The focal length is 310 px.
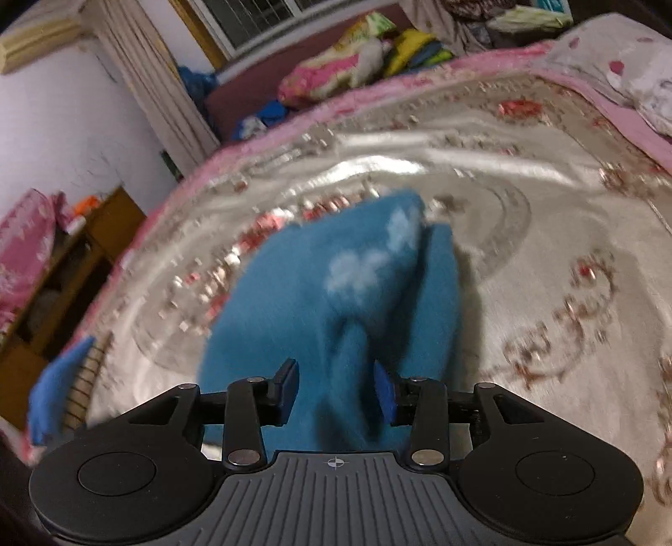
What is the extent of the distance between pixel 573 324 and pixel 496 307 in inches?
2.82

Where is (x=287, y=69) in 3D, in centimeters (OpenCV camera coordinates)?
(-32.6, -145.8, 167.1)

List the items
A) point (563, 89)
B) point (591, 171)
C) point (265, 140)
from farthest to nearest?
point (265, 140)
point (563, 89)
point (591, 171)

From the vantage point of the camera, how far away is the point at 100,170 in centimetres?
165.5

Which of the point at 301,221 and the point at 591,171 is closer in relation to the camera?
the point at 591,171

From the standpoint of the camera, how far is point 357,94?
96.5 cm

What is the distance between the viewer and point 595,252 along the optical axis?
22.4cm

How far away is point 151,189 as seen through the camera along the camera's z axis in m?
2.089

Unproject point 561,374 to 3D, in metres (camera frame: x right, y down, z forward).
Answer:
(0.164, 0.061, 0.179)

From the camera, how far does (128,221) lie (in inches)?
55.24

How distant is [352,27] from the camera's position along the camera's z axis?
4.527 feet

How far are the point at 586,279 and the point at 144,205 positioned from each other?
2567mm

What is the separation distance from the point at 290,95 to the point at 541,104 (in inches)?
58.59

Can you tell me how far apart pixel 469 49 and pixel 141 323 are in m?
1.968

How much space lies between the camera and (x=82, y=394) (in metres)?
0.436

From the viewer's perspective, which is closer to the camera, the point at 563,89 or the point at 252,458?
the point at 252,458

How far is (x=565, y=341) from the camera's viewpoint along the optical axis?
0.192 m

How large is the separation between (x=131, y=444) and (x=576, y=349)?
26.4cm

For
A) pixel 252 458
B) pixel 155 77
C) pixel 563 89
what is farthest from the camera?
pixel 155 77

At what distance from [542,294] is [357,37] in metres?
1.836

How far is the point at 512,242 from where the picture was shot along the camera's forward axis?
11.05 inches

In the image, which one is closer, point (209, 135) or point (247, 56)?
point (247, 56)

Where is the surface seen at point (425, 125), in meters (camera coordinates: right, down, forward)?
(0.176, -0.327, 0.541)
